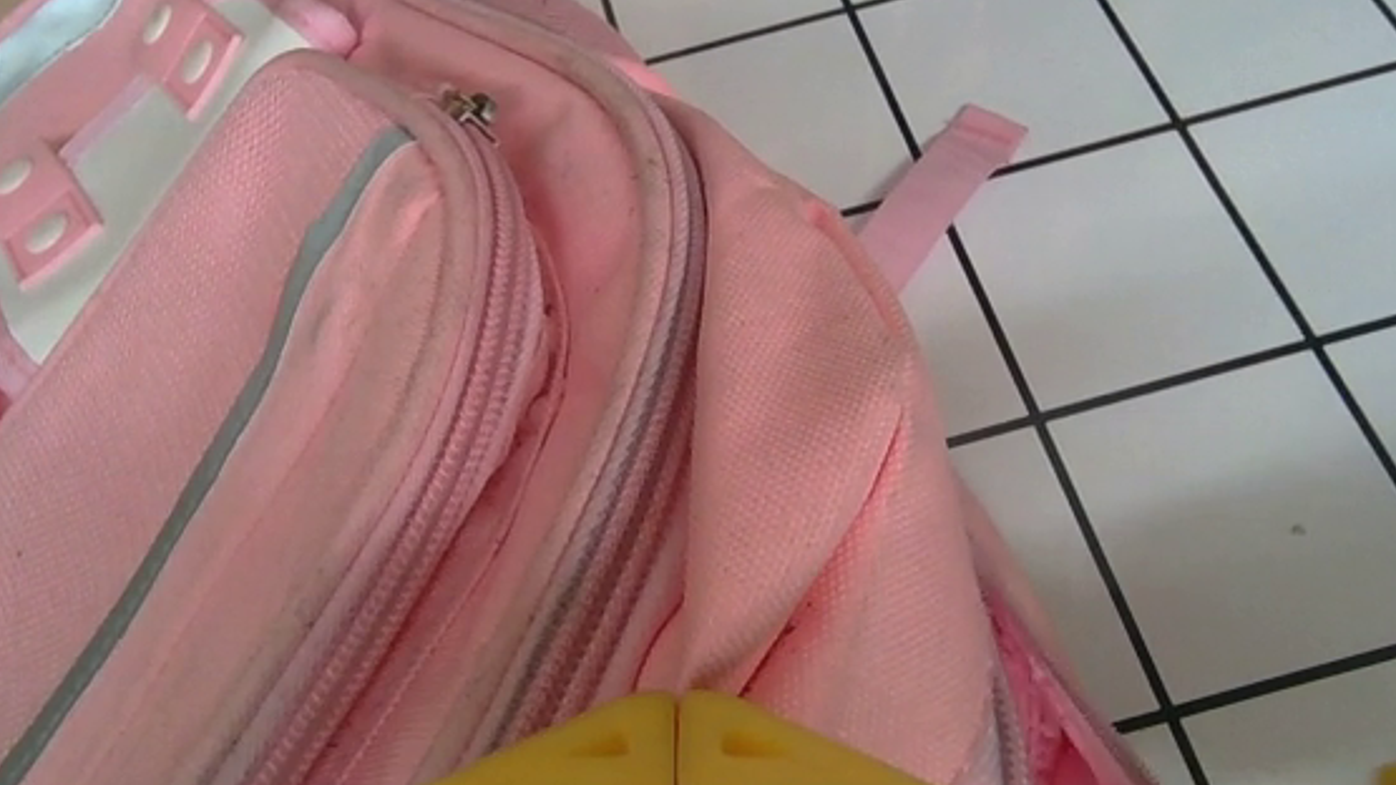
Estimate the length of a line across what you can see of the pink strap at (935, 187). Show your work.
Physical size ≈ 2.4 cm
Edges: (912, 167), (960, 208)
Apparent size = √((960 - 912)² + (208 - 167)²) = 63 px
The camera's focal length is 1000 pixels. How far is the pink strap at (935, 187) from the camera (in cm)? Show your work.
Depth = focal length · physical size / apparent size = 1000 · 2.4 / 63 = 38.1 cm
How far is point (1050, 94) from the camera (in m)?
0.395
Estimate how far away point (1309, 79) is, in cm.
38.5
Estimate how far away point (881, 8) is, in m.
0.424
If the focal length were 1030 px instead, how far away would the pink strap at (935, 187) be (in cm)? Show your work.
Depth = focal length · physical size / apparent size = 1030 · 2.4 / 63 = 39.2 cm
